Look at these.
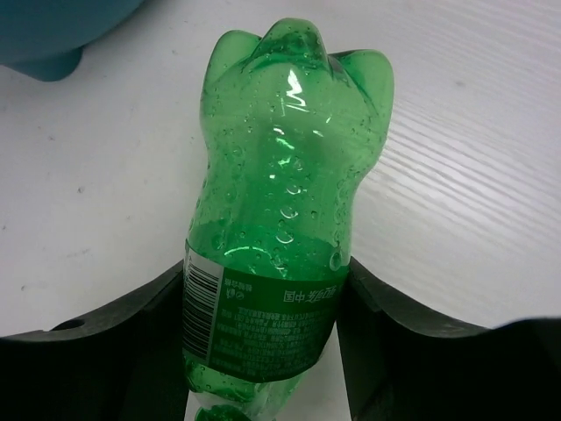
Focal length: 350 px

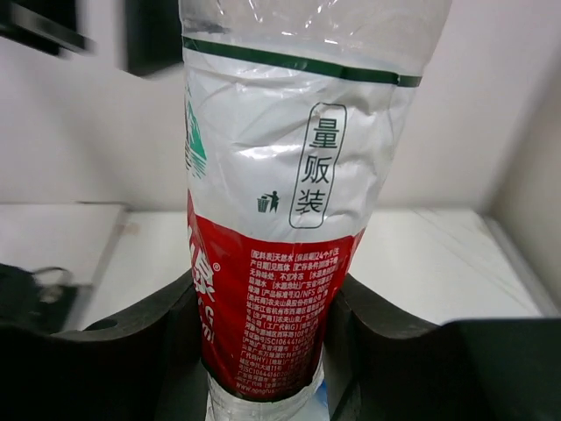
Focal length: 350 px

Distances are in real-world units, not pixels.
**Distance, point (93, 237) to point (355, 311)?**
around 25.6 in

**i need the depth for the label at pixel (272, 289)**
around 3.5 in

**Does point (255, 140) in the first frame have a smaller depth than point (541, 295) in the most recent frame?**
yep

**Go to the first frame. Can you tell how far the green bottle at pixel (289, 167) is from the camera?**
around 3.9 in

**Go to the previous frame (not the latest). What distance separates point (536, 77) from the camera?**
around 6.4 in

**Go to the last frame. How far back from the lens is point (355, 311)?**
around 3.2 in

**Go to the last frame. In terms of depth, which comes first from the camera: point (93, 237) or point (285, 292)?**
point (285, 292)

